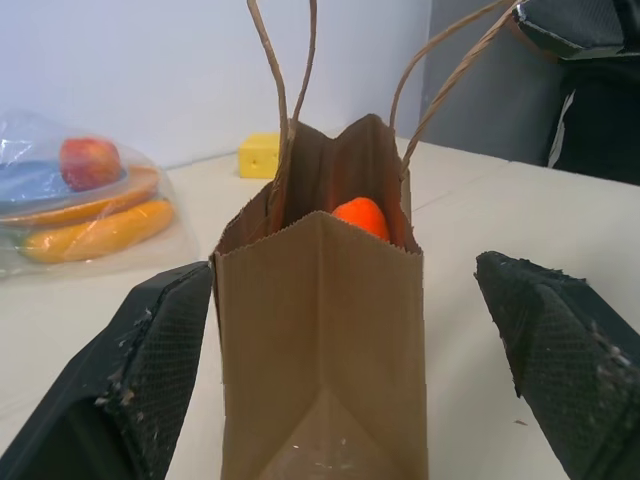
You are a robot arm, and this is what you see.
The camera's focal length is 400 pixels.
Estimate the camera's range to the surface at x=141, y=240.
approx. 42.7 cm
Please tell me the depth of the surface at x=594, y=390 as seen from the camera.
approx. 6.3 cm
Which is farther away in this picture, the surface at x=66, y=184 or the surface at x=170, y=400?
the surface at x=66, y=184
distance from camera to the surface at x=572, y=137?
approx. 86.9 cm
Next, the distance between the surface at x=66, y=184 and the surface at x=170, y=400.
approx. 46.8 cm
